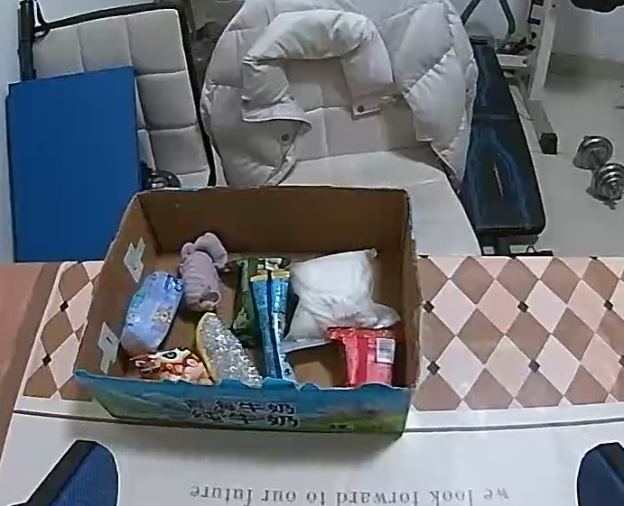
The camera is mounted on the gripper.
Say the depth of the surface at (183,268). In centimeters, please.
68.4 cm

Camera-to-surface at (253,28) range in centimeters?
109.7 cm

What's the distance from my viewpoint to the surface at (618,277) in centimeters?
68.2 cm

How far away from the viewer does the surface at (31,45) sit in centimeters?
113.9 cm

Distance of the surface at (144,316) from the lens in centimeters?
61.8 cm

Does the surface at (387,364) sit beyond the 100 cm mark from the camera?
No

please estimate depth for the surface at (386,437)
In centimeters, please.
57.3 cm

